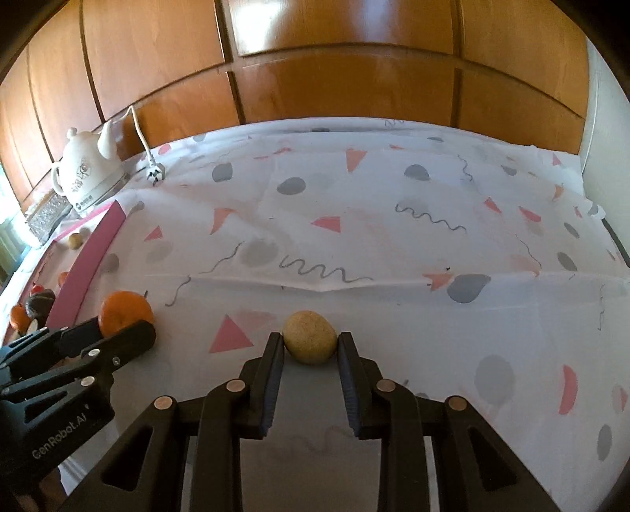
**Is the spot at (266, 217) further away from the camera than the spot at (352, 308)? (Y/N)**
Y

**Which would the camera see as farther away: the spot at (217, 138) or the spot at (160, 315)?**
the spot at (217, 138)

**Roughly how far is the spot at (352, 308) from the spot at (104, 321) in the actual scene?**
about 0.157 m

**What's the distance from my viewpoint to the spot at (219, 293)?**
about 0.157 m

